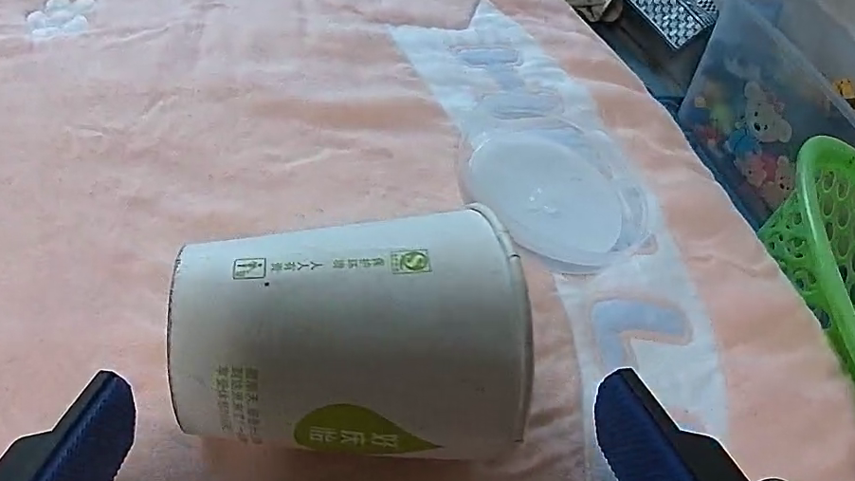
Query: With an aperture of 10 cm, is the gripper wide enough for the white paper cup? Return a boolean.
Result: True
Query: Which way, left or right, should the green basket near (848, 241) be dragged across the image to reach the white paper cup?
Result: Left
Query: If the green basket near (848, 241) were pushed to the white paper cup, would it move closer to the viewer or farther from the viewer?
Result: Closer
